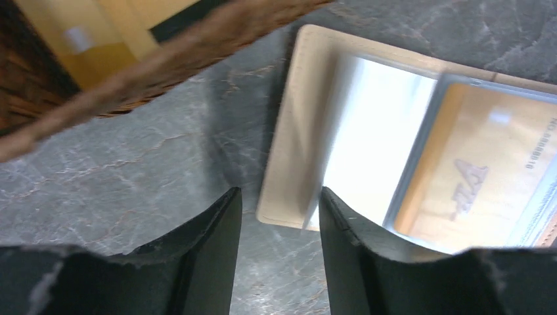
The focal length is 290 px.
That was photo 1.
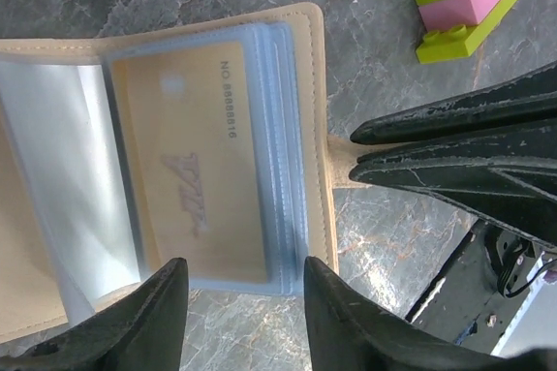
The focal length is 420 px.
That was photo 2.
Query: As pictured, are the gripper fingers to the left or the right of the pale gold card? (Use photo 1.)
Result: Left
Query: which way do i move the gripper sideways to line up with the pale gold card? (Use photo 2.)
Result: Left
